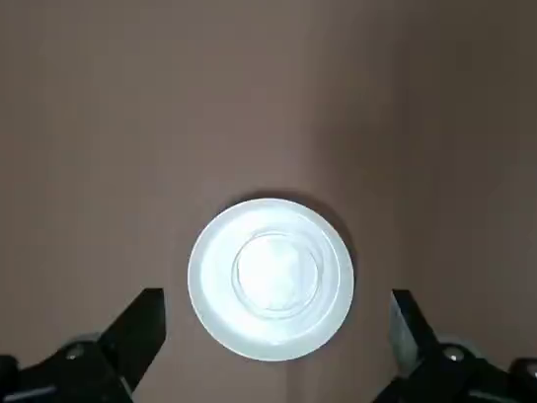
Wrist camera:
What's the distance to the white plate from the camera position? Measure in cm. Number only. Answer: 43.7
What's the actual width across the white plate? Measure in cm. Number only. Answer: 18.7
